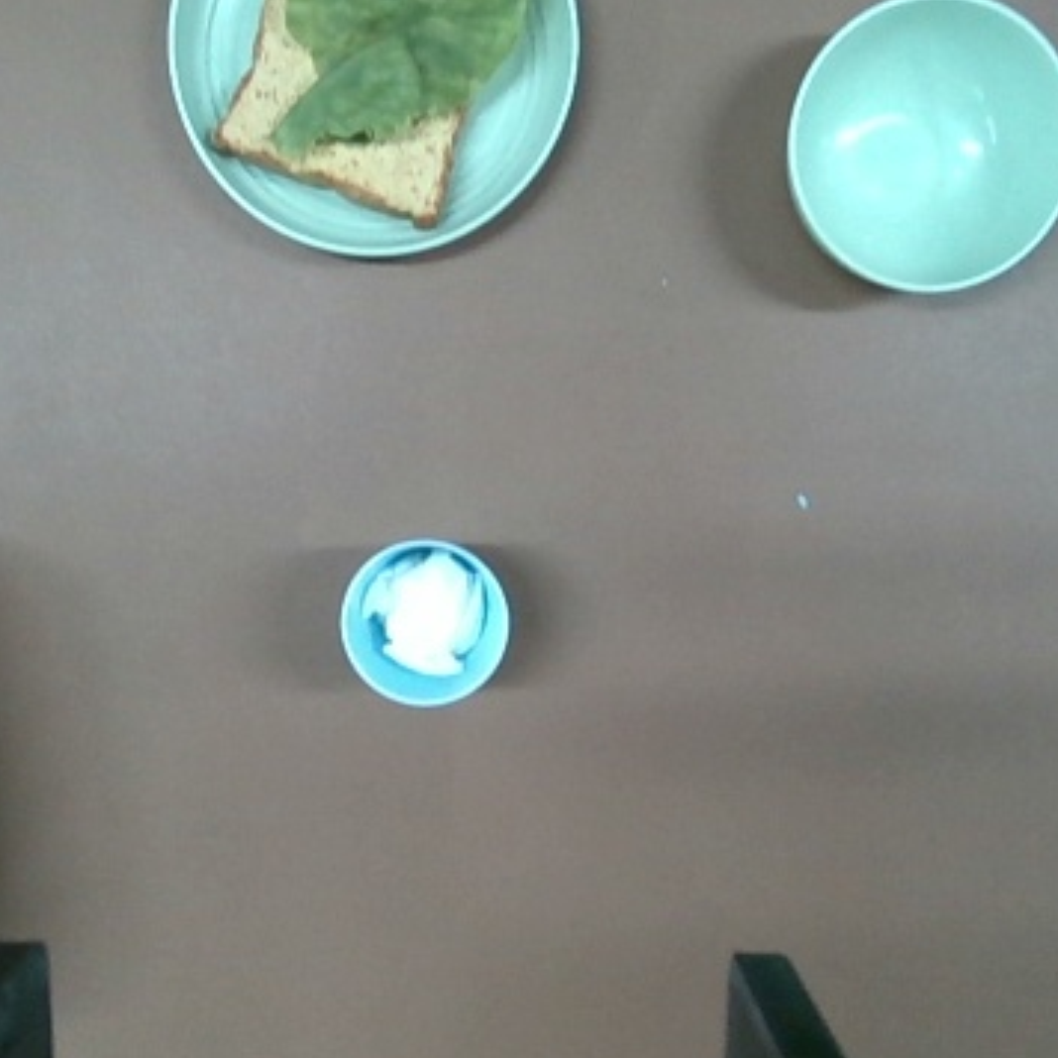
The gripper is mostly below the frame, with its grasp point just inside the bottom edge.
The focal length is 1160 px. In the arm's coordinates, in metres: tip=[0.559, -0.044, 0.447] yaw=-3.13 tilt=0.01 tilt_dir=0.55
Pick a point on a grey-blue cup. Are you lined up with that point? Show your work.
Grey-blue cup: at (426, 619)
Going straight down, the gripper lands at: (451, 627)
Offset right in the image ≈ -0.012 m
Offset up in the image ≈ 0.004 m
Image right, in the arm's axes = (cos(yaw), sin(yaw)) = (cos(-3.13), sin(-3.13)) = (-1.000, -0.012)
Image up, in the arm's axes = (-sin(yaw), cos(yaw)) = (0.012, -1.000)
Move = offset right × image right + offset up × image up = -0.012 × (-1.000, -0.012) + 0.004 × (0.012, -1.000) = (0.012, -0.004) m
Target = tip + move = (0.559, -0.044) + (0.012, -0.004) = (0.571, -0.048) m
Distance to move = √(0.012² + (-0.004)²) = 0.013 m
Lined up (within 0.02 m)? 0.013 < 0.02, so yes
